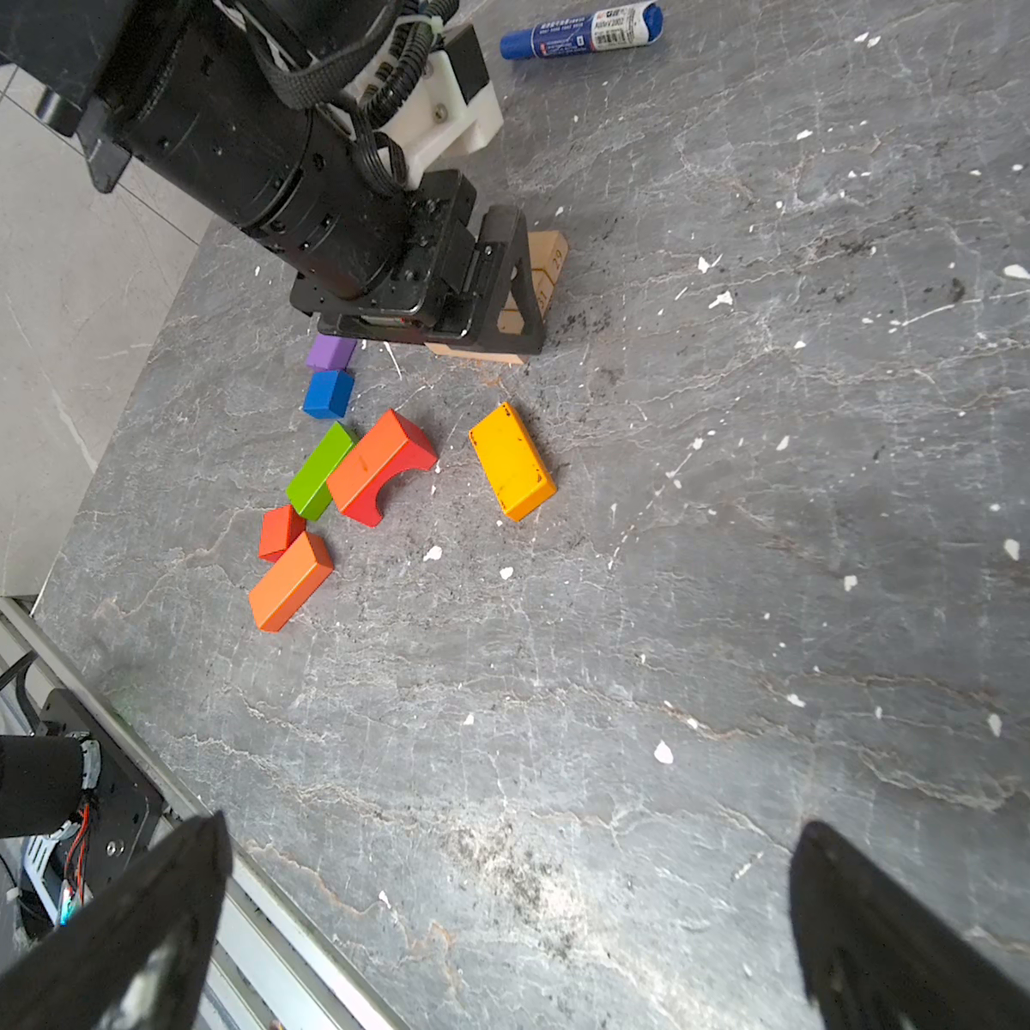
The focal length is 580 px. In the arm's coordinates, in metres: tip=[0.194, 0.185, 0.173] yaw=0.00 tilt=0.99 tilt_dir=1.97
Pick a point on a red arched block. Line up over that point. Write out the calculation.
Red arched block: at (396, 448)
Spot straight below the gripper: (712, 806)
Error right in the picture ≈ -0.147 m
Error up in the picture ≈ 0.177 m
Picture right, in the arm's axes = (cos(yaw), sin(yaw)) = (cos(0.00), sin(0.00)) = (1.000, 0.000)
Picture up, in the arm's axes = (-sin(yaw), cos(yaw)) = (0.000, 1.000)
Move = error right × picture right + error up × picture up = -0.147 × (1.000, 0.000) + 0.177 × (0.000, 1.000) = (-0.147, 0.177) m
Target = tip + move = (0.194, 0.185) + (-0.147, 0.177) = (0.047, 0.362) m
Distance to move = √((-0.147)² + 0.177²) = 0.230 m
Lined up to begin with (within 0.02 m)? 0.230 ≥ 0.02, so no
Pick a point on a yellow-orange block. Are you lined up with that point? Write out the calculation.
Yellow-orange block: at (505, 448)
Spot straight below the gripper: (712, 806)
Error right in the picture ≈ -0.082 m
Error up in the picture ≈ 0.164 m
Picture right, in the arm's axes = (cos(yaw), sin(yaw)) = (cos(0.00), sin(0.00)) = (1.000, 0.000)
Picture up, in the arm's axes = (-sin(yaw), cos(yaw)) = (0.000, 1.000)
Move = error right × picture right + error up × picture up = -0.082 × (1.000, 0.000) + 0.164 × (0.000, 1.000) = (-0.082, 0.164) m
Target = tip + move = (0.194, 0.185) + (-0.082, 0.164) = (0.112, 0.349) m
Distance to move = √((-0.082)² + 0.164²) = 0.183 m
Lined up (within 0.02 m)? 0.183 ≥ 0.02, so no
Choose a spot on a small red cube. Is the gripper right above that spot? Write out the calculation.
Small red cube: at (281, 524)
Spot straight below the gripper: (712, 806)
Error right in the picture ≈ -0.258 m
Error up in the picture ≈ 0.161 m
Picture right, in the arm's axes = (cos(yaw), sin(yaw)) = (cos(0.00), sin(0.00)) = (1.000, 0.000)
Picture up, in the arm's axes = (-sin(yaw), cos(yaw)) = (0.000, 1.000)
Move = error right × picture right + error up × picture up = -0.258 × (1.000, 0.000) + 0.161 × (0.000, 1.000) = (-0.258, 0.161) m
Target = tip + move = (0.194, 0.185) + (-0.258, 0.161) = (-0.064, 0.346) m
Distance to move = √((-0.258)² + 0.161²) = 0.304 m
Lined up (within 0.02 m)? 0.304 ≥ 0.02, so no
